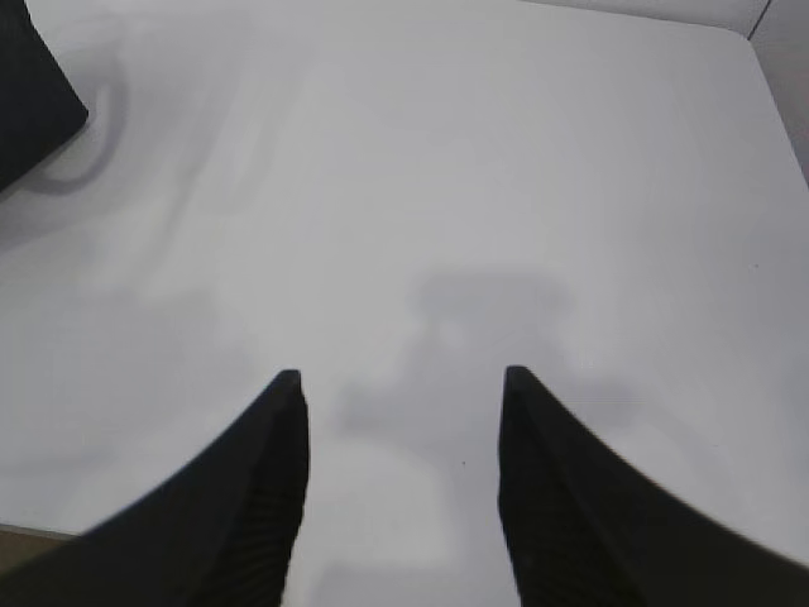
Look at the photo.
Pointing the fingers straight at the lunch bag at (32, 89) calls for a shift of 255 millimeters to the left and 13 millimeters up.
The camera depth at the lunch bag at (32, 89) is 444 millimeters.
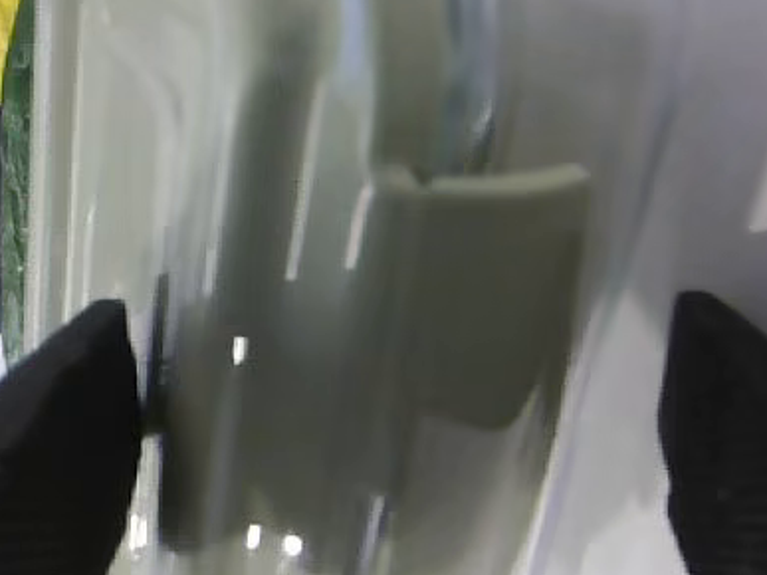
Pointing the fingers straight at the lunch box at (304, 115) calls for a shift of 8 millimeters to the left and 41 millimeters up.
The camera depth at the lunch box at (304, 115) is 87 millimeters.
